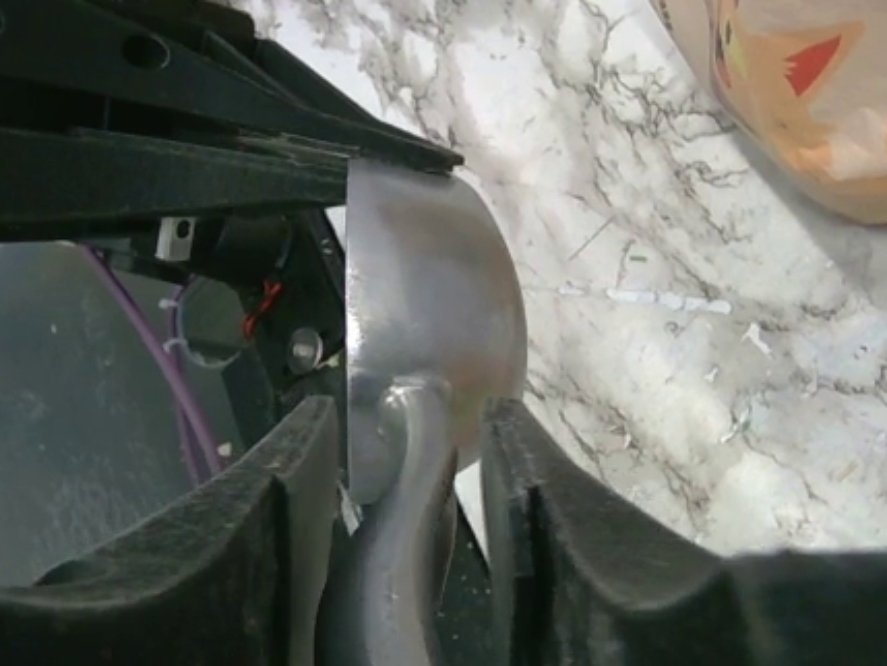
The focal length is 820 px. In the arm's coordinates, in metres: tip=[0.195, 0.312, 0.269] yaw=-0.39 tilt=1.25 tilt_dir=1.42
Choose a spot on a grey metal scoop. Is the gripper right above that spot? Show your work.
Grey metal scoop: at (435, 311)
Going straight down, the gripper lands at: (417, 411)
Gap right in the picture ≈ -0.003 m
Gap up in the picture ≈ 0.023 m
Picture right, in the arm's axes = (cos(yaw), sin(yaw)) = (cos(-0.39), sin(-0.39)) = (0.925, -0.380)
Picture up, in the arm's axes = (-sin(yaw), cos(yaw)) = (0.380, 0.925)
Move = gap right * picture right + gap up * picture up = -0.003 * (0.925, -0.380) + 0.023 * (0.380, 0.925) = (0.006, 0.022) m
Goal = tip + move = (0.195, 0.312) + (0.006, 0.022) = (0.201, 0.334) m
Length of the move = sqrt(0.006^2 + 0.022^2) = 0.023 m
Lined up (within 0.02 m)? 0.023 >= 0.02, so no
